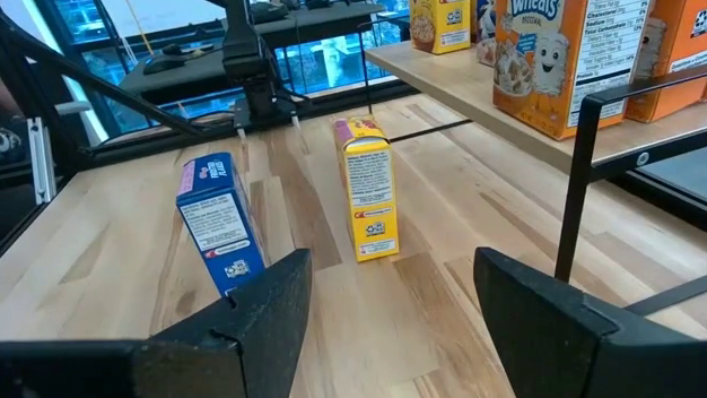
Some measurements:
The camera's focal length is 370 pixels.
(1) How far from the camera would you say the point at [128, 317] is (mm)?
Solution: In camera coordinates, the point at [128, 317] has a depth of 347 millimetres.
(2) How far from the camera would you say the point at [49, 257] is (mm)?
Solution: In camera coordinates, the point at [49, 257] has a depth of 458 millimetres.
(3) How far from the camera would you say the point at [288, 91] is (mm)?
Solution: In camera coordinates, the point at [288, 91] has a depth of 779 millimetres.
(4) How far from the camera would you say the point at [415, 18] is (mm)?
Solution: In camera coordinates, the point at [415, 18] has a depth of 445 millimetres.
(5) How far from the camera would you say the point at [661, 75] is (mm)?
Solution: In camera coordinates, the point at [661, 75] has a depth of 190 millimetres.
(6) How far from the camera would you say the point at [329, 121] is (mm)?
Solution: In camera coordinates, the point at [329, 121] has a depth of 722 millimetres.
